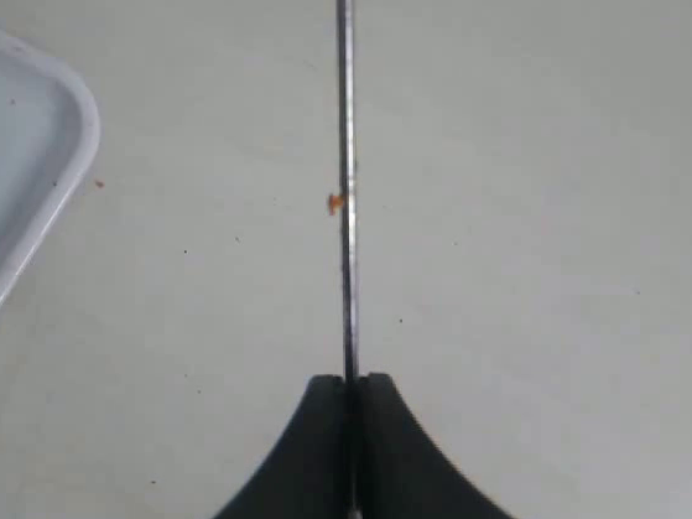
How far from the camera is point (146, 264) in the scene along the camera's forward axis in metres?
0.232

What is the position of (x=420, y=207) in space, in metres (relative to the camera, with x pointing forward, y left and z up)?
(0.251, -0.031, 0.021)

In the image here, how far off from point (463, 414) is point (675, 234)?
12.2 centimetres

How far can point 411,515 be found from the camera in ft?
0.235

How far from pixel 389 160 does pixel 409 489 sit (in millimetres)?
189

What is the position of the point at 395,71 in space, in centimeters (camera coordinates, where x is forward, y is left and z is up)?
(26.0, -2.1, 8.0)

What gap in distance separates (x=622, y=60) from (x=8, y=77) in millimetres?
259

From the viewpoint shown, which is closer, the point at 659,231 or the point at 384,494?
the point at 384,494

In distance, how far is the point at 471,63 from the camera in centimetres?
26.6

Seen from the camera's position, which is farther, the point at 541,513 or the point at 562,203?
the point at 562,203

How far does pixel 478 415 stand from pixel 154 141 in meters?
0.166

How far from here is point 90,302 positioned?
22.7 centimetres

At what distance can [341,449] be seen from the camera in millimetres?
95

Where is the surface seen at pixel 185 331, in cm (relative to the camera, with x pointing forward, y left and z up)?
(23.0, 6.1, -2.7)

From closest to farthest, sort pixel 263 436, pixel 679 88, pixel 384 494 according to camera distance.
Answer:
pixel 384 494, pixel 263 436, pixel 679 88

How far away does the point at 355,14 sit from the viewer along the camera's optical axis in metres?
0.262

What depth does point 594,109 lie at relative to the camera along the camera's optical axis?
271 millimetres

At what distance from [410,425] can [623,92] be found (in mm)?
235

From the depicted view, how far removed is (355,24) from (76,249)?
0.147 m

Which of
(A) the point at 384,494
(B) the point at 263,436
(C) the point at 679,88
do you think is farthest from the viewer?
(C) the point at 679,88

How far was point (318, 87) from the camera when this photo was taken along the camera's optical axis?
0.833ft

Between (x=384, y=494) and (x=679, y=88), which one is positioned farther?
(x=679, y=88)

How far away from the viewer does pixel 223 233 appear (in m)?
0.238
